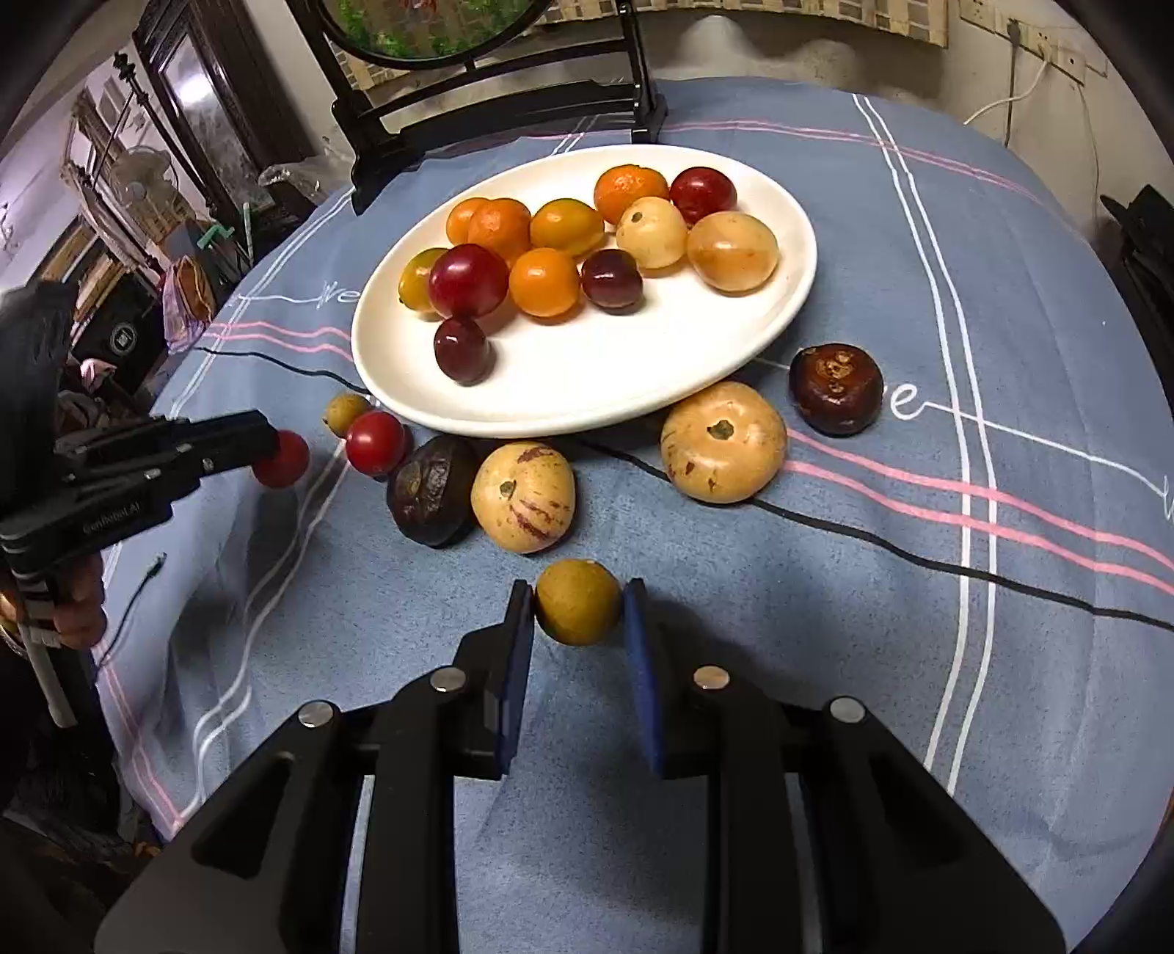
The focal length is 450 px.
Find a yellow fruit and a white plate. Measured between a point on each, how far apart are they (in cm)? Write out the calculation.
Yellow fruit: at (577, 594), depth ≈ 11.2 cm
White plate: at (596, 369), depth ≈ 19.9 cm
Offset in the image plane ≈ 7.9 cm
Depth offset = 19.9 - 11.2 = 8.7 cm
Total distance = sqrt(offset in the image plane^2 + depth offset^2) = sqrt(7.9^2 + 8.7^2) = 11.8 cm
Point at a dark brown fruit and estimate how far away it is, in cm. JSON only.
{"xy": [837, 385], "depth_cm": 15.3}
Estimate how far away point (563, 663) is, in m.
0.15
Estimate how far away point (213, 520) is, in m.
0.23
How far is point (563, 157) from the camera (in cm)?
27.3
